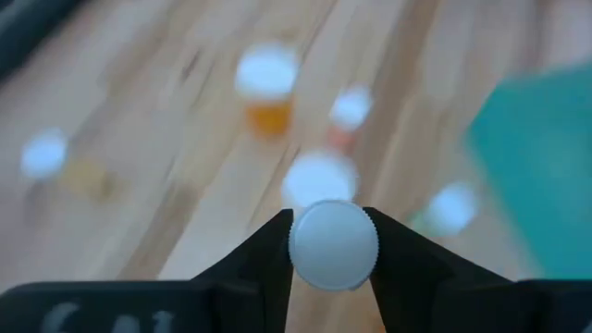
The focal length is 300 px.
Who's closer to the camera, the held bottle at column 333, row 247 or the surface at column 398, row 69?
held bottle at column 333, row 247
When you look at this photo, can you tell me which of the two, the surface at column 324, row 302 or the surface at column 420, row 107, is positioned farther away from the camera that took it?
surface at column 420, row 107
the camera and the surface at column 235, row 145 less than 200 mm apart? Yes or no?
no
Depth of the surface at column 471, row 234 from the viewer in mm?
259
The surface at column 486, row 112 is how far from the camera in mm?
255
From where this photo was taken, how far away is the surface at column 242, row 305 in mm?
48
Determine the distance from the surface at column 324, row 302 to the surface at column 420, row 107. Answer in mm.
212
